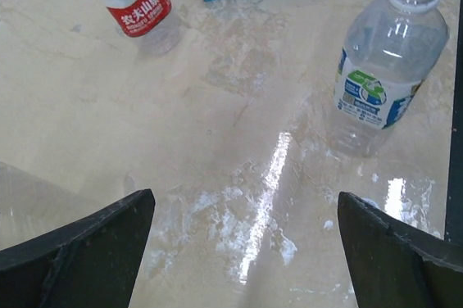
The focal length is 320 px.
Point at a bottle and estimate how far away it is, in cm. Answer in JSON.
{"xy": [396, 41], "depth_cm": 20.8}
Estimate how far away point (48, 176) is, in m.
0.372
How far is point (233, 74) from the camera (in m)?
0.407
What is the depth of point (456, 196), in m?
0.318
